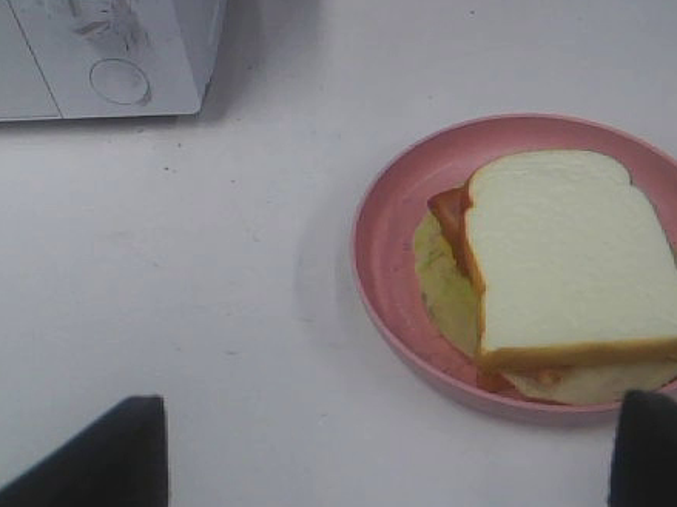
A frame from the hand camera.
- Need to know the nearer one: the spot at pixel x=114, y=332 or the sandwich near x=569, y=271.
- the sandwich near x=569, y=271
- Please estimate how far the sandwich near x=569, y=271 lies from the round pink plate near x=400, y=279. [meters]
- 0.098 m
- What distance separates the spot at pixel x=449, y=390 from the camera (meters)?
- 0.377 m
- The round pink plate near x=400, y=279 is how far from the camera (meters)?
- 0.434 m
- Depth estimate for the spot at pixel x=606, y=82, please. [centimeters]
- 54.8 cm
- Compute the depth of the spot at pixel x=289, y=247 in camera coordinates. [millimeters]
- 468 mm
